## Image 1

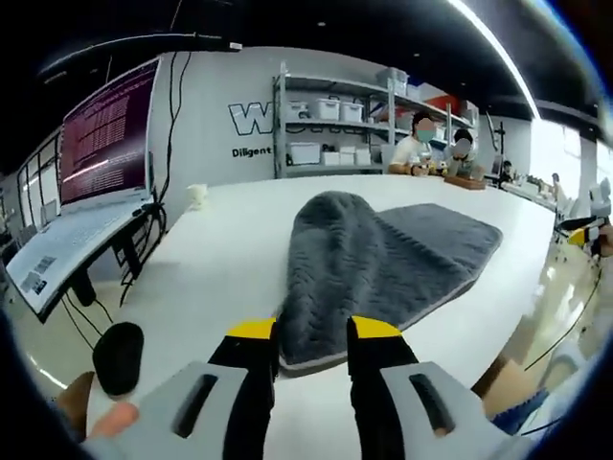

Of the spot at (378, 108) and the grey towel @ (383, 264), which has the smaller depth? the grey towel @ (383, 264)
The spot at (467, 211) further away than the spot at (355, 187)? no
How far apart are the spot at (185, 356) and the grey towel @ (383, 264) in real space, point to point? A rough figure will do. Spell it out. thirty centimetres
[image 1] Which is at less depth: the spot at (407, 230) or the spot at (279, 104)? the spot at (407, 230)
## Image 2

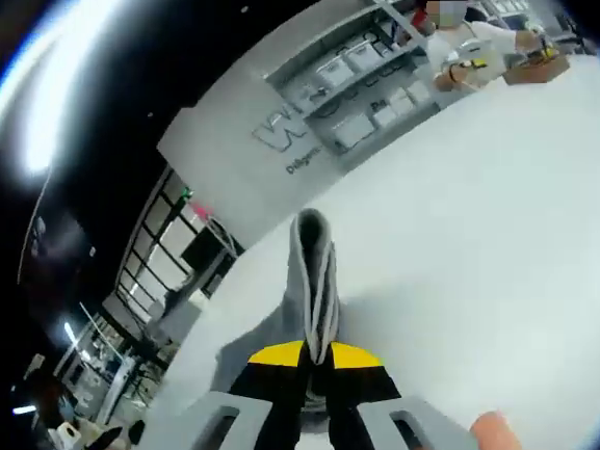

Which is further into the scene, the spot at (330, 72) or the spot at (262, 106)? the spot at (262, 106)
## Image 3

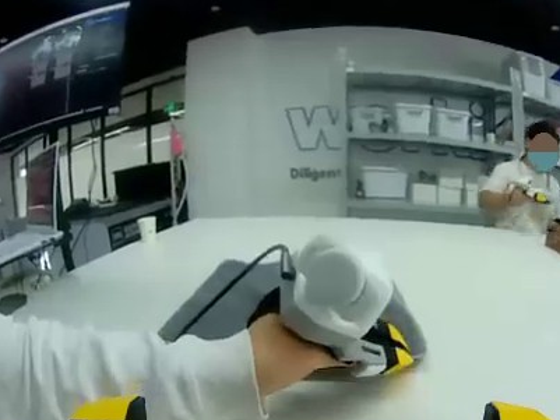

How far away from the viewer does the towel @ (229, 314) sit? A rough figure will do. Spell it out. forty-four centimetres
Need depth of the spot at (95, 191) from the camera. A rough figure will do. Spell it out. four hundred fourteen centimetres
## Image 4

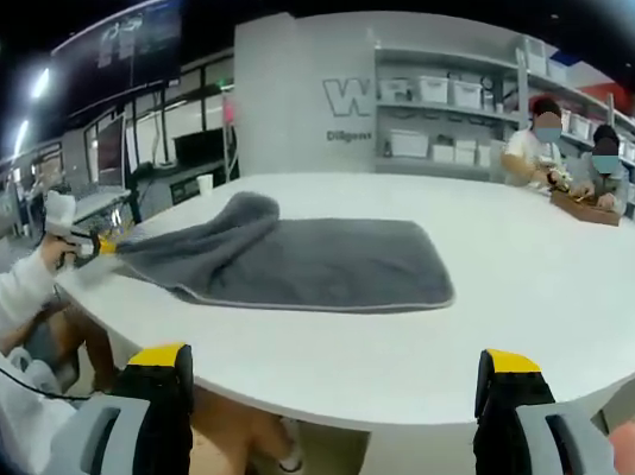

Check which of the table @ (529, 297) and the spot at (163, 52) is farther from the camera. the spot at (163, 52)
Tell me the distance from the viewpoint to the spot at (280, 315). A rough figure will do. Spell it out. thirty-two centimetres
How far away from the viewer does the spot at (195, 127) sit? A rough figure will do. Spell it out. three hundred forty-seven centimetres
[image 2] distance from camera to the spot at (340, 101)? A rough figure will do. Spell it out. two hundred twenty-four centimetres
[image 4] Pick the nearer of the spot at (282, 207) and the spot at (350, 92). the spot at (282, 207)
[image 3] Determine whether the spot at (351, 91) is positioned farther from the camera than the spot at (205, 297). yes
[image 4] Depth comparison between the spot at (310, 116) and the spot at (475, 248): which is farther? the spot at (310, 116)
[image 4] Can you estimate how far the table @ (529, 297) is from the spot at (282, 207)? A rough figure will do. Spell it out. sixty-eight centimetres
